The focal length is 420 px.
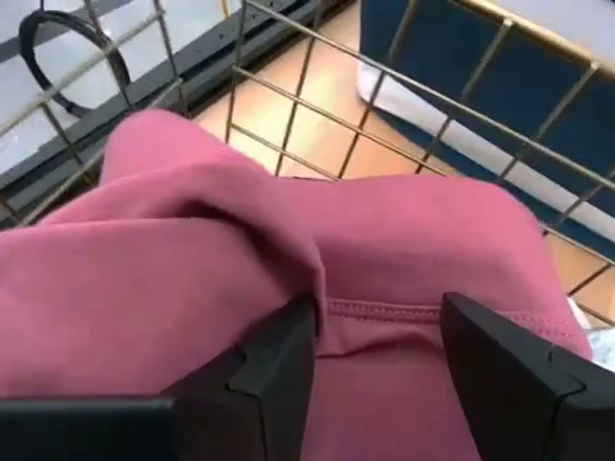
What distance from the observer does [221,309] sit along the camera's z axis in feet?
0.303

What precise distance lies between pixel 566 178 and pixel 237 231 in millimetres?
185

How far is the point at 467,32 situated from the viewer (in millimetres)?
171

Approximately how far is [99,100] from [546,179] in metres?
1.332

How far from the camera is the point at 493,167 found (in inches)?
9.11

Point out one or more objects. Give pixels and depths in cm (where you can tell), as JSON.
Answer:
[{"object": "maroon cloth", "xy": [373, 231]}, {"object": "stitched hem", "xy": [367, 307], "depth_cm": 10.6}]

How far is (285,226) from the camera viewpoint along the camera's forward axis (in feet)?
0.312

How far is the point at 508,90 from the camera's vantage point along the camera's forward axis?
181 millimetres

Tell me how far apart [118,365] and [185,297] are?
18mm

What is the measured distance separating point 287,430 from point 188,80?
0.687 ft

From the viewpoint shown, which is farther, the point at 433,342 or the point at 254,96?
the point at 254,96

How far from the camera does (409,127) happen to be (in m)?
0.249

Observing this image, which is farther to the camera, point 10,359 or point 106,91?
point 106,91

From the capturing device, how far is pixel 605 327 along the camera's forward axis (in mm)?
210

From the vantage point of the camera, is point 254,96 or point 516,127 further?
point 254,96

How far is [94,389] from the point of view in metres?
0.081

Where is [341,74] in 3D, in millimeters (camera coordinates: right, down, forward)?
(23, -103, 273)

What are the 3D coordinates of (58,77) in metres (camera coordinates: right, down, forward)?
(-0.732, -0.452, 1.274)
